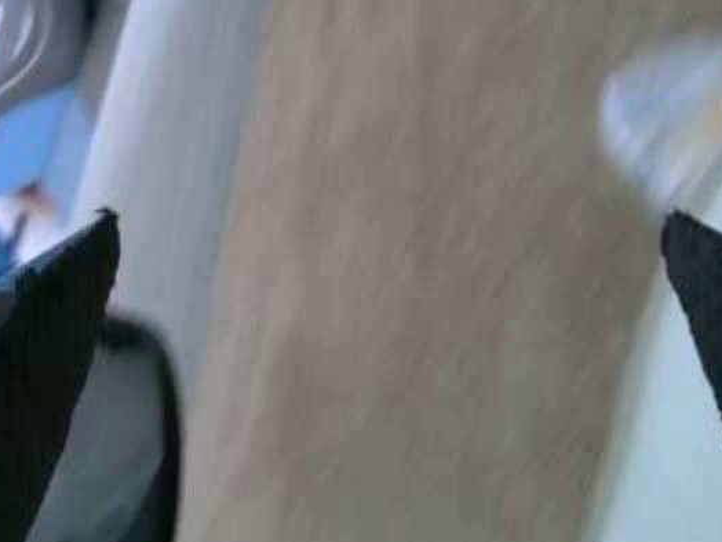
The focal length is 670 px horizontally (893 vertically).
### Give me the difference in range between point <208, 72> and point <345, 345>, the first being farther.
63.5 cm.

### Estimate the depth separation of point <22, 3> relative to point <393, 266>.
294.4 cm.

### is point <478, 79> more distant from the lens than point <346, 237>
No.

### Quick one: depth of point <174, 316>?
101.8 cm.

